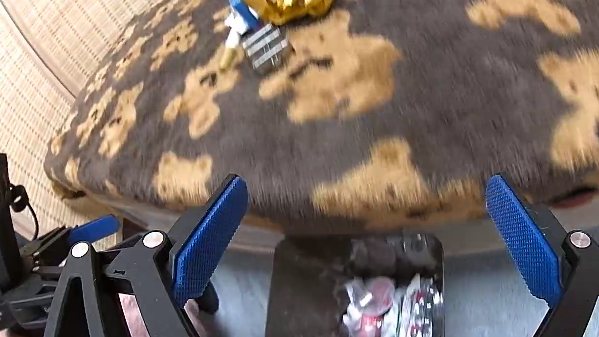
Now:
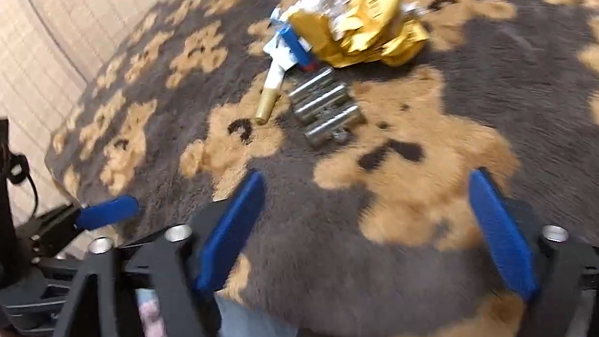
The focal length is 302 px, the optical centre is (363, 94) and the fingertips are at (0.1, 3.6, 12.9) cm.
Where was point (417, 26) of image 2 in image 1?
out of view
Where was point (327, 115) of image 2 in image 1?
[268, 52]
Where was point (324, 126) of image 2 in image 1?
[266, 59]
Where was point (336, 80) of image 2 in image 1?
[274, 30]
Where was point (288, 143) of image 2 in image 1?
[242, 78]
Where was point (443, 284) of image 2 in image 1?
[345, 141]
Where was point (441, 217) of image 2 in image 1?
[343, 97]
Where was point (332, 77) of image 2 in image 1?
[272, 29]
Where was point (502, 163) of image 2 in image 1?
[390, 58]
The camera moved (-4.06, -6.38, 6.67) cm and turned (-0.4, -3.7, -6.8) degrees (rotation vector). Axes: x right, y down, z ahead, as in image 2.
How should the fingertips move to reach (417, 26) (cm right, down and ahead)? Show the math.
Match in image 1: out of view, so can't triangulate
Estimated depth: about 20.5 cm
Right of the camera = (x - centre x) * depth / focal length = (417 - 363) * 20.5 / 302 = 3.7 cm
Down from the camera = (y - centre y) * depth / focal length = (26 - 94) * 20.5 / 302 = -4.6 cm
From the fingertips = (right, down, depth) - fingertips = (3.7, -4.6, 20.5) - (0.1, 3.6, 12.9) = (3.6, -8.2, 7.6) cm
Between the fingers? no
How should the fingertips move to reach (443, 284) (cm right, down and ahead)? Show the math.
Match in image 1: (345, 141)
Lens distortion: too large to triangulate
Estimated depth: about 11.9 cm
Right of the camera: about 3.8 cm
Down from the camera: about 9.0 cm
From the fingertips = (right, down, depth) - fingertips = (3.8, 9.0, 11.9) - (0.1, 3.6, 12.9) = (3.7, 5.4, -1.0) cm
Between the fingers? no
